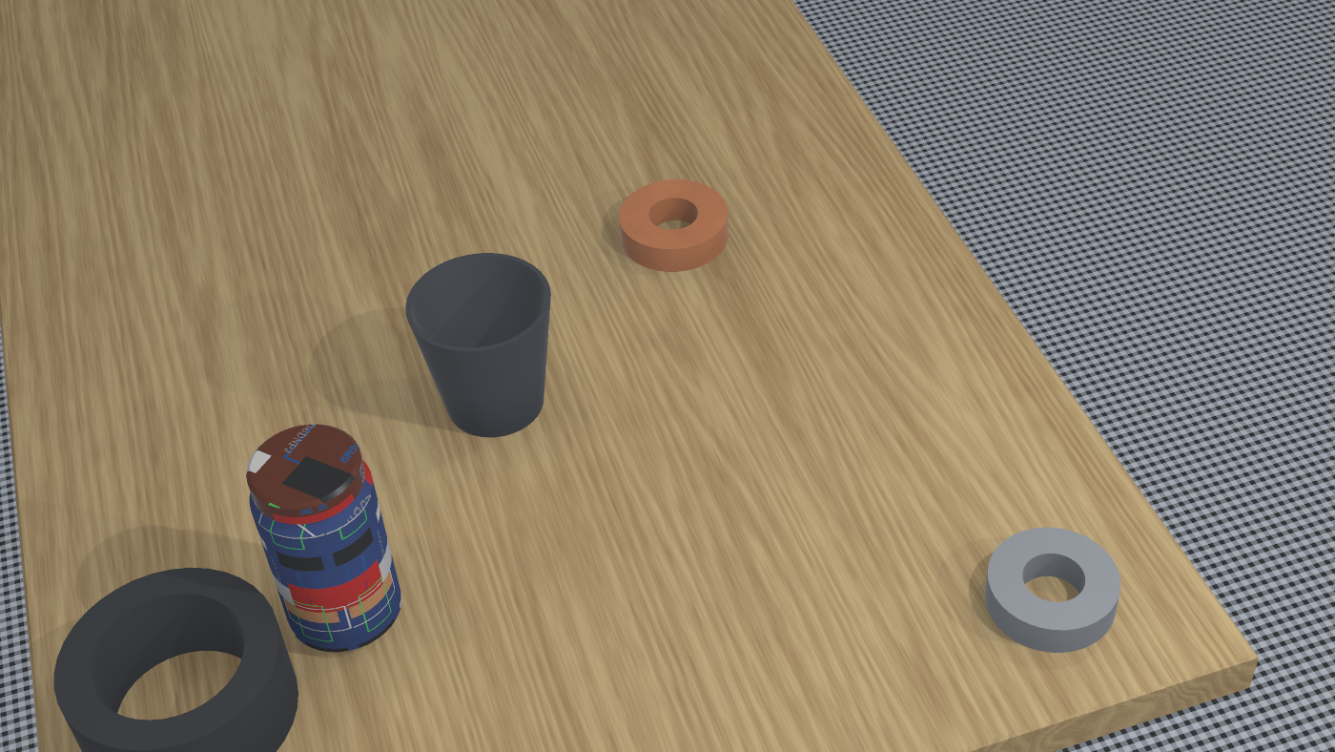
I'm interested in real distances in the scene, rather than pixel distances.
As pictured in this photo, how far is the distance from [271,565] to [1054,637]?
0.397 metres

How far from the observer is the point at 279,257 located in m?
1.159

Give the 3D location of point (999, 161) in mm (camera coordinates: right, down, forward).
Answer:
(489, -315, 2603)

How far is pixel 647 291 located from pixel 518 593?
0.247 metres

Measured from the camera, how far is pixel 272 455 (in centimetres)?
86.8

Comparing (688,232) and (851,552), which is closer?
(851,552)

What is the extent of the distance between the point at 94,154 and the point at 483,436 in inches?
16.32

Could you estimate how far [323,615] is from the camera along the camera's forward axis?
0.899 m

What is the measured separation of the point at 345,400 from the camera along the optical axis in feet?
3.482

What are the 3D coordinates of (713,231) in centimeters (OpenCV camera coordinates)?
(2.9, -9.2, 112.5)

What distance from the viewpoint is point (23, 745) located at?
1962 millimetres

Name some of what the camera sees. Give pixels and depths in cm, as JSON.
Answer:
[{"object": "jar", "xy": [324, 537], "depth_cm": 85.9}]

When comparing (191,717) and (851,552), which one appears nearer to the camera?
(191,717)

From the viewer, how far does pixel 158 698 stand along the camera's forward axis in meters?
0.914

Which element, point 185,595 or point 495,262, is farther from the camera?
point 495,262

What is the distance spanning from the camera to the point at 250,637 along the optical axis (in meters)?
0.878

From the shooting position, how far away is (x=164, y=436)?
1048 mm

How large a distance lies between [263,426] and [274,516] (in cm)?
20.6
